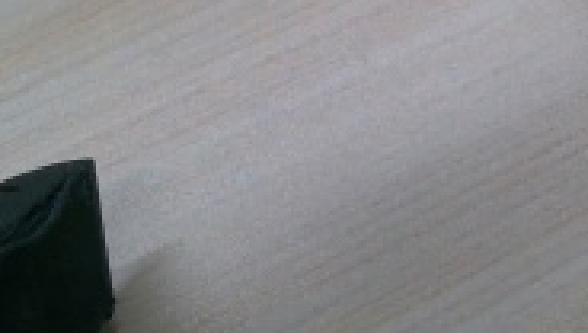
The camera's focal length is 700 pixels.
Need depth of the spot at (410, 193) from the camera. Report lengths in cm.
10.4 cm

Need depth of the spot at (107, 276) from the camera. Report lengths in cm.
9.6 cm

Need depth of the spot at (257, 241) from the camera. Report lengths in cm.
10.3 cm

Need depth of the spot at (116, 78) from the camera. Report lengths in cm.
11.8 cm

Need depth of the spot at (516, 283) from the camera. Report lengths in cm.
9.6 cm

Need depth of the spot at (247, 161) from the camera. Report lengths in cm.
10.9 cm

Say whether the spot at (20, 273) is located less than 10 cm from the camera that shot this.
yes

